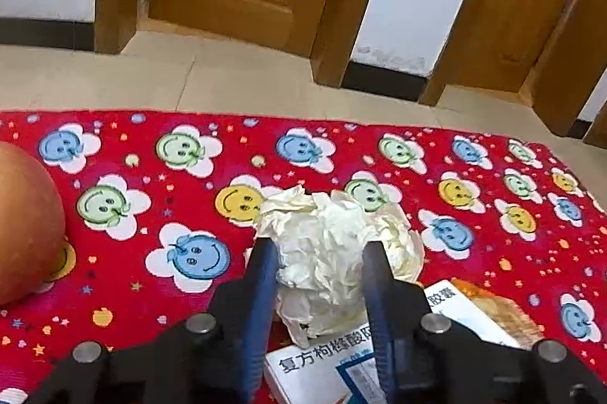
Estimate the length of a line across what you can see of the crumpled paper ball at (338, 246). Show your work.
Physical span ≈ 5.2 cm
Edges: (321, 192), (364, 322)
Span in pixels = sqrt((364 - 321)^2 + (322 - 192)^2) = 137 px
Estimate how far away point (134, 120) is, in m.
0.219
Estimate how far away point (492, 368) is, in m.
0.066
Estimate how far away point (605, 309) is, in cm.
19.9
